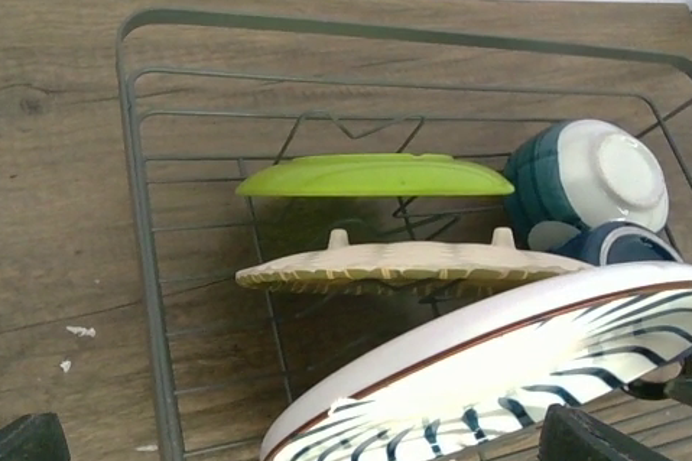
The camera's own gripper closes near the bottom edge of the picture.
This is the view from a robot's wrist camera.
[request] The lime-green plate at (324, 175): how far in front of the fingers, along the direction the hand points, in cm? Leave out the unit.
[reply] 17.2
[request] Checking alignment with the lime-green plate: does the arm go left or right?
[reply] right
